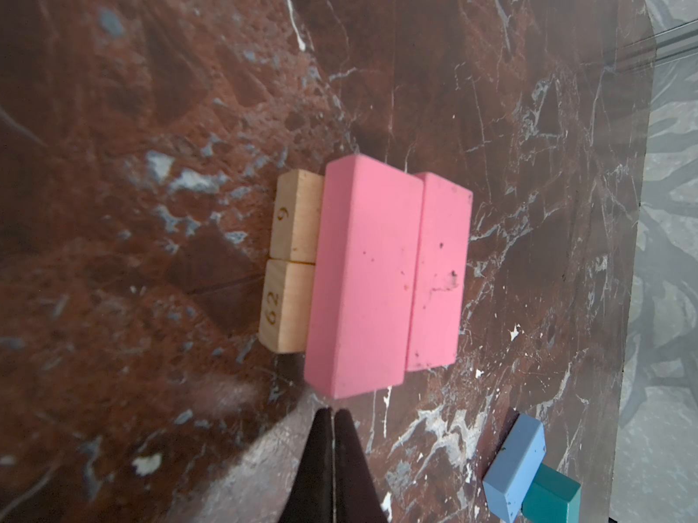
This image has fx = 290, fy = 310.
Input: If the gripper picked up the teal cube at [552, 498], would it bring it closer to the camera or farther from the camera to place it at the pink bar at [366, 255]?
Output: closer
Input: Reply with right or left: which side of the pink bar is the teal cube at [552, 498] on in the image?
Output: right
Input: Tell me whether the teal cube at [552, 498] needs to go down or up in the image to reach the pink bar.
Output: up
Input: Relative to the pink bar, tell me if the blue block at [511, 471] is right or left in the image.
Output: right
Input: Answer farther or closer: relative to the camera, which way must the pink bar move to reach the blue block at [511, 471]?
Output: farther
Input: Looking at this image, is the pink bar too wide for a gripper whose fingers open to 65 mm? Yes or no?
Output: No.
